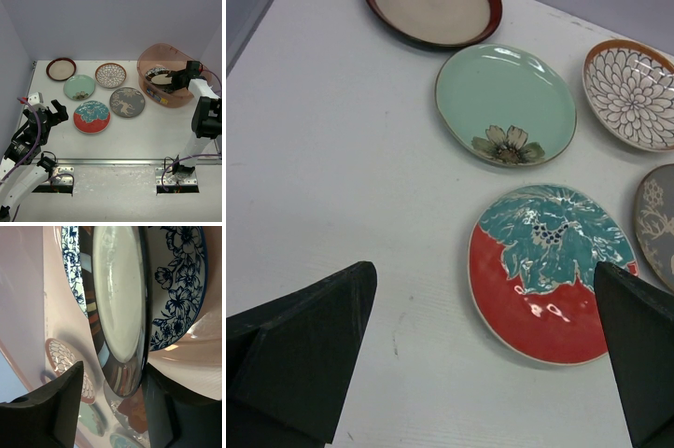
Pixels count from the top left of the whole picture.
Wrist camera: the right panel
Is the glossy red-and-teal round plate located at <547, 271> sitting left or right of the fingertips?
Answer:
right
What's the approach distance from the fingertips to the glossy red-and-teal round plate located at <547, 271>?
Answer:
5.9 in
